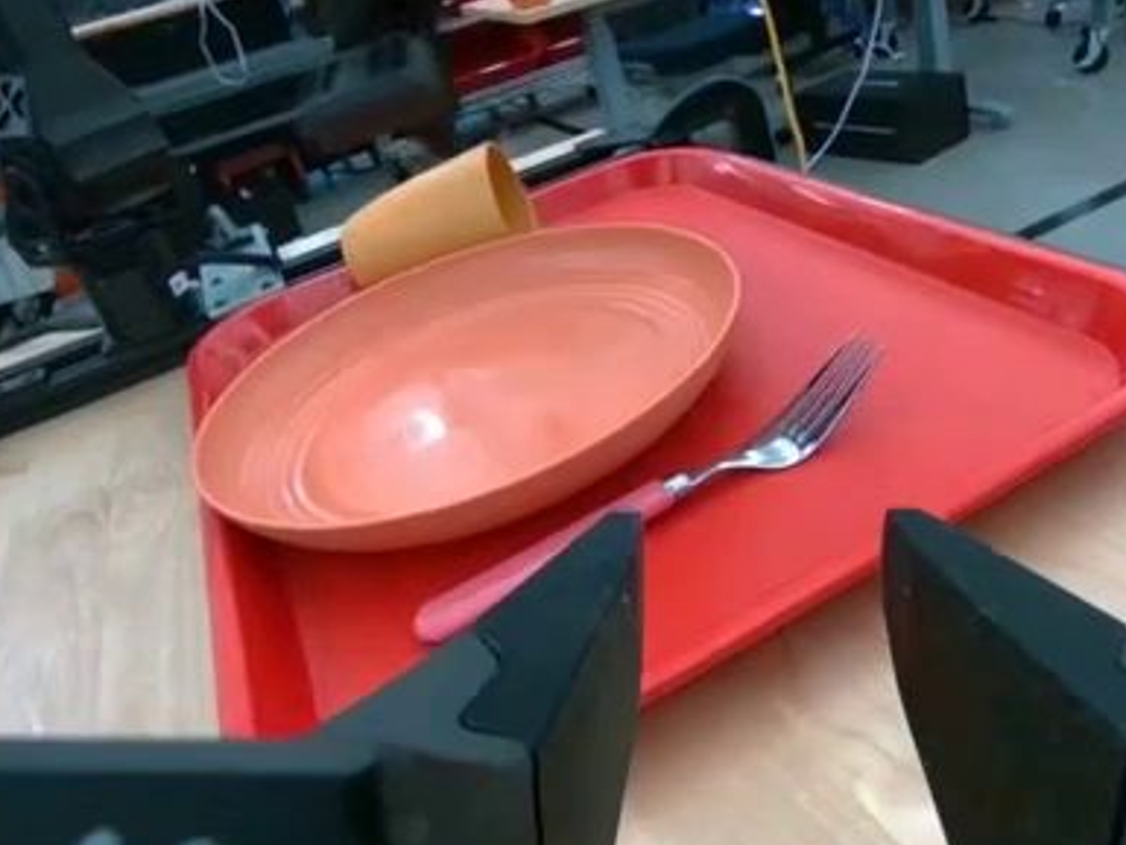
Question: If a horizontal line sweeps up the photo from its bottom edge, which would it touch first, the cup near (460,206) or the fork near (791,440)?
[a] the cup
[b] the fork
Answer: b

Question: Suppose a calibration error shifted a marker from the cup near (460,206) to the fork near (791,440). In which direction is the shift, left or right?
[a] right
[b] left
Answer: a

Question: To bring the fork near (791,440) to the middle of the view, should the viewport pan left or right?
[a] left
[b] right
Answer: b

